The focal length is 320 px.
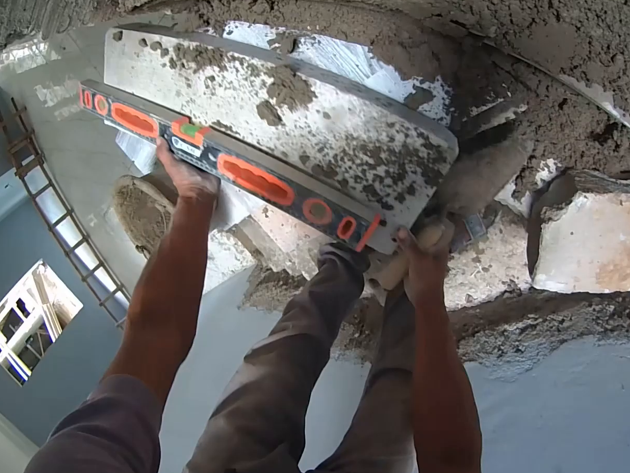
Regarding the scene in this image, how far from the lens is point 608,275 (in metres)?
0.39

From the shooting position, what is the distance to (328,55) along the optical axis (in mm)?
404

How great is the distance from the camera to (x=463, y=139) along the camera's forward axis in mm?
429

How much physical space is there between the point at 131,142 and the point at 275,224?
478mm

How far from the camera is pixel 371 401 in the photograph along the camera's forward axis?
45.7cm

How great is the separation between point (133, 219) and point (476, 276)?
0.90m

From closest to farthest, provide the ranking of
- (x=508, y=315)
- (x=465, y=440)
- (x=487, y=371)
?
(x=465, y=440), (x=487, y=371), (x=508, y=315)

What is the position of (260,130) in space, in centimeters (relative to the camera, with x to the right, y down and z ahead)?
(-7.6, -15.0, 42.8)

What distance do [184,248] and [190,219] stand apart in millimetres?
56

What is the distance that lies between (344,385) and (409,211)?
2.008 feet

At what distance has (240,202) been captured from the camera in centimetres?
74.6

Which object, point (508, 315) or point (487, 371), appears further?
point (508, 315)

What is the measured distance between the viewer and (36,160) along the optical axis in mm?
3560

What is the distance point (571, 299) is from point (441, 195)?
0.49 metres

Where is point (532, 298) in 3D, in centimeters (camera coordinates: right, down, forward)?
(56.0, 15.1, 67.1)

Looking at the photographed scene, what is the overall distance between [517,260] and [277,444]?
0.67m

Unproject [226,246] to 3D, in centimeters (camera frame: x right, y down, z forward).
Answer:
(-81.7, 8.3, 287.8)

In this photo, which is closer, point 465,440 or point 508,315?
point 465,440

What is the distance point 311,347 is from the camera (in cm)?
57.2

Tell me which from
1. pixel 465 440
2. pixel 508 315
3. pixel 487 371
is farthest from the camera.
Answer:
pixel 508 315

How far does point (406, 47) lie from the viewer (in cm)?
31.0

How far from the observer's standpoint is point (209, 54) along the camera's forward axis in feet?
1.22
